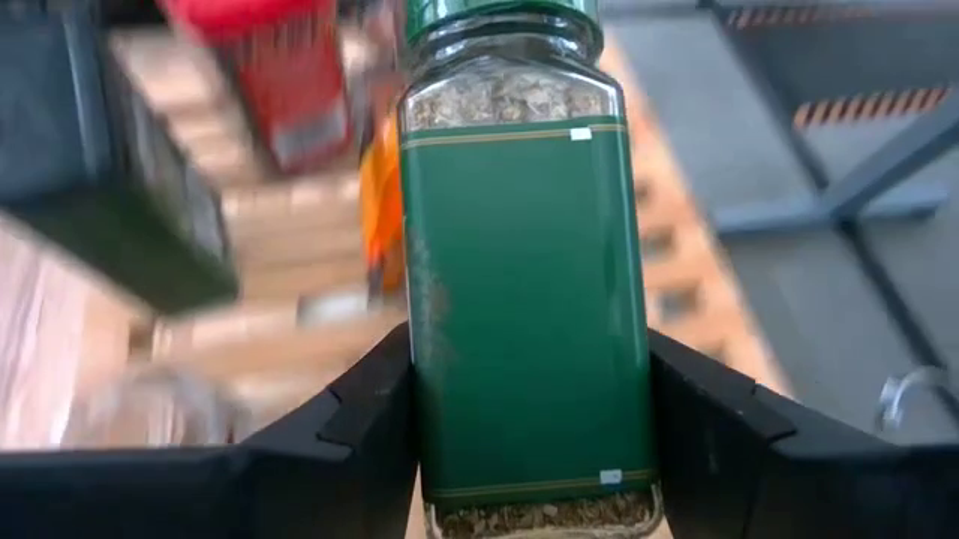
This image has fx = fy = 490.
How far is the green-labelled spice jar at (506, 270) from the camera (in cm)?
8.4
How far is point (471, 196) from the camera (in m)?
0.083
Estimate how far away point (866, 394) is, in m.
1.159
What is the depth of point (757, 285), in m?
1.249
